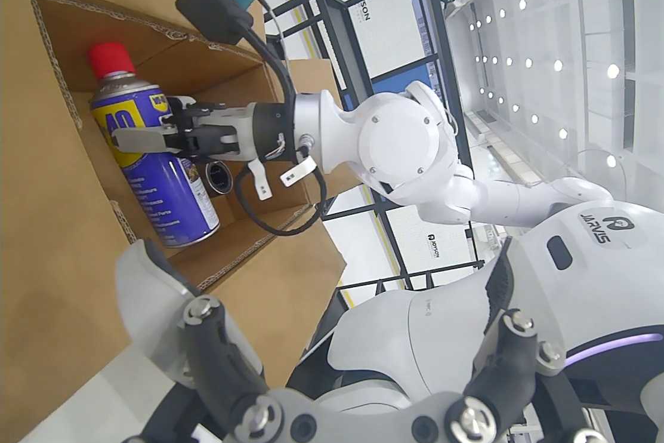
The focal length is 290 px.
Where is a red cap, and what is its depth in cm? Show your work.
Position in the image: (107, 57)
Edge pixels: (89, 63), (129, 55)
Size in the image = √((129 - 89)² + (63 - 55)²) = 41 px
True size ≈ 3.1 cm
Depth = focal length · true size / size in the image = 290 · 3.1 / 41 = 21.9 cm
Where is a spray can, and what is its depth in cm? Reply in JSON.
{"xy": [168, 186], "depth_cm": 26.9}
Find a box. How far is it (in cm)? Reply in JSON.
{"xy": [70, 215], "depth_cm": 14.8}
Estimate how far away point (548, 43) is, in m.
4.608
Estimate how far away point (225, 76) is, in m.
0.402
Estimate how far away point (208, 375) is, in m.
0.070
